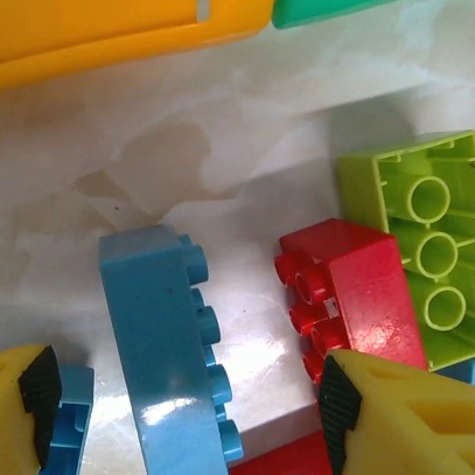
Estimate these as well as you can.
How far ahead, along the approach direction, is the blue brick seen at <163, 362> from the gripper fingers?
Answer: 1.0 centimetres.
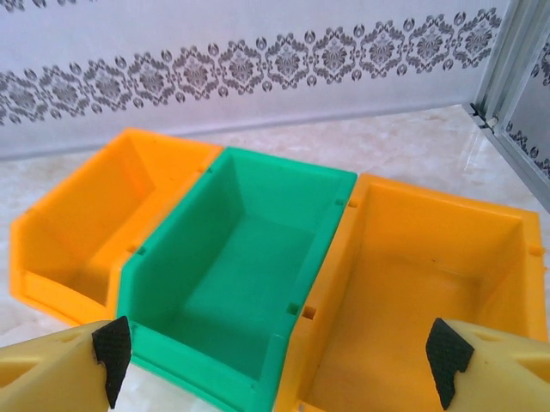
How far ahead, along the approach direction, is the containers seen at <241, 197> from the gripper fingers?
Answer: 23.4 centimetres.
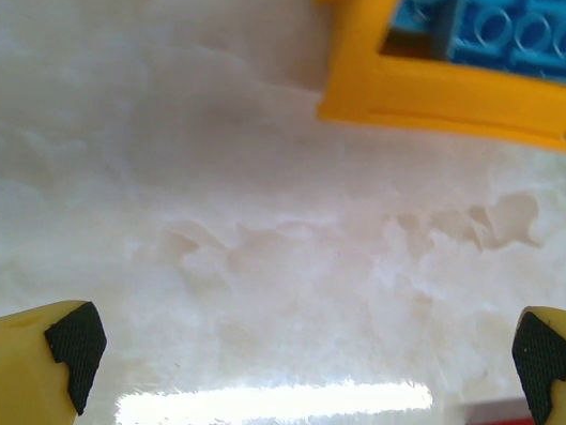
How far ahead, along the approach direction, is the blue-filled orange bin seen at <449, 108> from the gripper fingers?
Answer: 7.5 centimetres.
